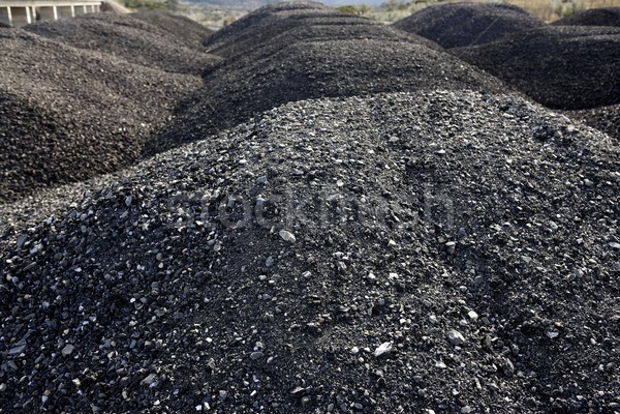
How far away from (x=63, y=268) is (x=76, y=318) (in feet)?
1.47

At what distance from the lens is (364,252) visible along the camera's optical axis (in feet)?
10.7

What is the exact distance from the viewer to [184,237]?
346cm

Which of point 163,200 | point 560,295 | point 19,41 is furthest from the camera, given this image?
point 19,41

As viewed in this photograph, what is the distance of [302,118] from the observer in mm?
4871

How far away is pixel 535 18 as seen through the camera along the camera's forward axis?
13883 millimetres

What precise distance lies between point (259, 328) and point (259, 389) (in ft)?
1.20

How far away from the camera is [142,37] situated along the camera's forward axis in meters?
11.8

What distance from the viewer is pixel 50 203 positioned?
186 inches

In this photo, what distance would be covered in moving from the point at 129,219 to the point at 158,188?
366 mm

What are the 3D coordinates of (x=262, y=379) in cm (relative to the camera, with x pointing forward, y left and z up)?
(266, 25, -91)

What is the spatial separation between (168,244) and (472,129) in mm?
2893

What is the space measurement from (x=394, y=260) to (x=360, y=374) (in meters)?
0.85

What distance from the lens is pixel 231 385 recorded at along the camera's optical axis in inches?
105

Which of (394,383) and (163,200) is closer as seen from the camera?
(394,383)

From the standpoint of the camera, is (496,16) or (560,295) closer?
(560,295)

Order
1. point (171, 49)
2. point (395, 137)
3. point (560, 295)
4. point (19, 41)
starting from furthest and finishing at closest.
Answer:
point (171, 49) → point (19, 41) → point (395, 137) → point (560, 295)

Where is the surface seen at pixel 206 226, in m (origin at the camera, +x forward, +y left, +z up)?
(3.50, 0.72, -0.13)

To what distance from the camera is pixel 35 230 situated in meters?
3.90

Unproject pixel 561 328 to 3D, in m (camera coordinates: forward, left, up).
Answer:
(2.98, -1.49, -0.72)

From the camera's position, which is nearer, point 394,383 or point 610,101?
point 394,383

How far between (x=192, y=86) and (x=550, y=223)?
6.73 metres

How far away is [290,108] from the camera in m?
5.27
